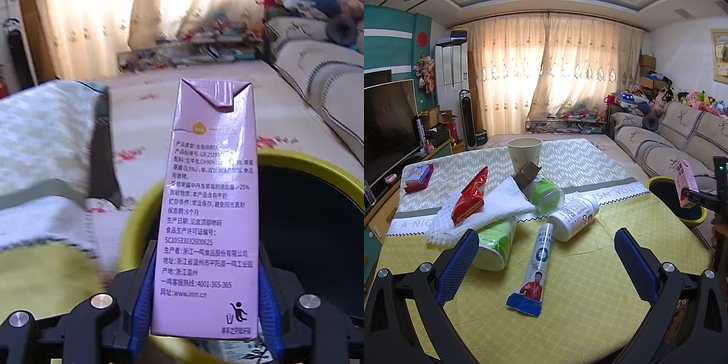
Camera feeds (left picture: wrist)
(1) What's the minimum gripper opening that fits around the pink milk carton at [207, 210] (centimeters)? Round it.
Solution: approximately 4 cm
(2) Estimate depth: the pink milk carton at [207, 210]. Report lengths in centimeters. Round it.
Solution: approximately 11 cm
